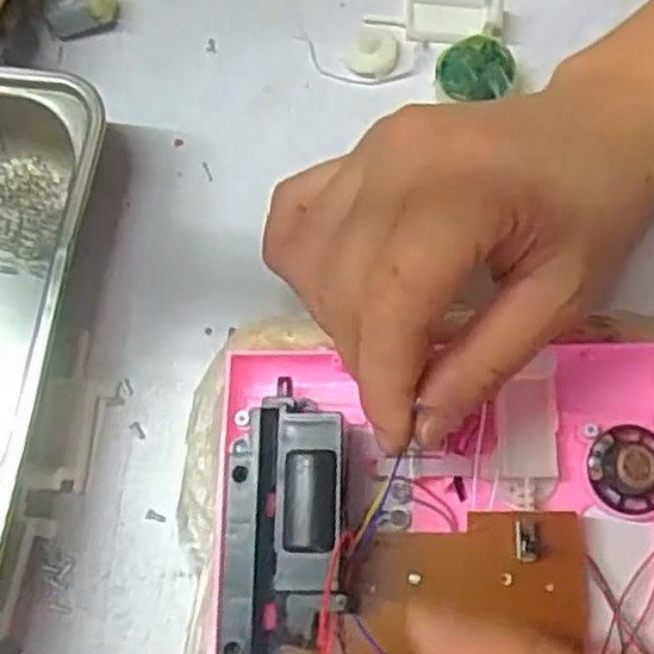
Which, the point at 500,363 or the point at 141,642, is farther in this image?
the point at 141,642

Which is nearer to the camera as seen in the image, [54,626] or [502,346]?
[502,346]

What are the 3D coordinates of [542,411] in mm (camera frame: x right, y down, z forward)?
(71, 28, 269)

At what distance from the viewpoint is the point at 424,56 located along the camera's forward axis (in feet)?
1.135

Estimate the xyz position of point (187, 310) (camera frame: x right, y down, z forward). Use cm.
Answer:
(-5.4, -0.7, 32.8)

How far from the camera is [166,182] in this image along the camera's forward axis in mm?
344

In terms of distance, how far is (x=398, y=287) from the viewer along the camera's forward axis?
20.2 cm

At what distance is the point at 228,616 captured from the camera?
0.251 m

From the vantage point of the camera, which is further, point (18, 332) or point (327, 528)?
point (18, 332)

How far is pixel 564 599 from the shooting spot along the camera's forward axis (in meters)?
0.256

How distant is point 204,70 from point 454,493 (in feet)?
0.674

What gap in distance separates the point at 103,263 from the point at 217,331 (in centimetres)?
5.5

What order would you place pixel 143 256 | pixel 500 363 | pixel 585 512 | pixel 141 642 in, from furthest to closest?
pixel 143 256, pixel 141 642, pixel 585 512, pixel 500 363

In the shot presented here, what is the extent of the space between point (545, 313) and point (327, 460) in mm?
76

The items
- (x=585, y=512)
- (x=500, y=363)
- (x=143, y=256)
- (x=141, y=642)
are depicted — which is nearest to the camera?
(x=500, y=363)

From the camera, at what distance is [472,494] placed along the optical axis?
0.902 ft

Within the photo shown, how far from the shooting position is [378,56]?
34.5 cm

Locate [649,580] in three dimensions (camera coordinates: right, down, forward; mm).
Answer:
(104, 82, 264)

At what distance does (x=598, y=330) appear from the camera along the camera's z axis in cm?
27.1

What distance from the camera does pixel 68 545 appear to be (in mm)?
310

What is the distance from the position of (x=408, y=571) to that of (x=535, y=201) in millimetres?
125

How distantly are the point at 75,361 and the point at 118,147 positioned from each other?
0.304ft

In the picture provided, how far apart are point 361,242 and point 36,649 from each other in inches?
7.70
